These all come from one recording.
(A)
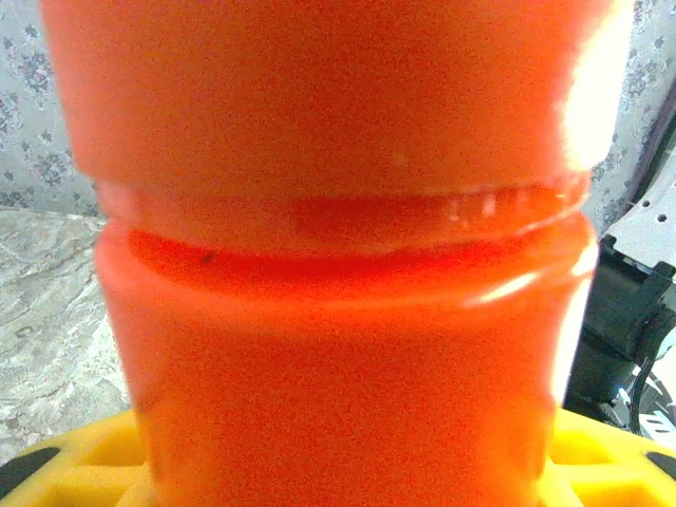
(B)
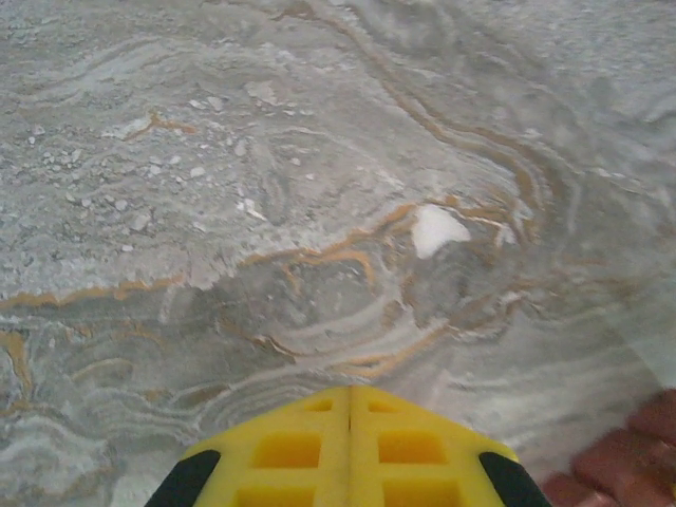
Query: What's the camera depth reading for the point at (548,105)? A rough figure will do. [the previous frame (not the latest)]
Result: Somewhere near 5 cm.
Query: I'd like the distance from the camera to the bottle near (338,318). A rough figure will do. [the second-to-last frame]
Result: The depth is 5 cm.
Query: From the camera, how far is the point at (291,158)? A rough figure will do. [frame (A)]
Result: 4 cm or so.
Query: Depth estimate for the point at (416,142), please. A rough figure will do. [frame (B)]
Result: Around 15 cm.
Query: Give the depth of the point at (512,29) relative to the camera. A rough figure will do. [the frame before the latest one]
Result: Close to 4 cm.
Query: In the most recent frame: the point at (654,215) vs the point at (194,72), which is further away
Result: The point at (654,215) is the more distant one.
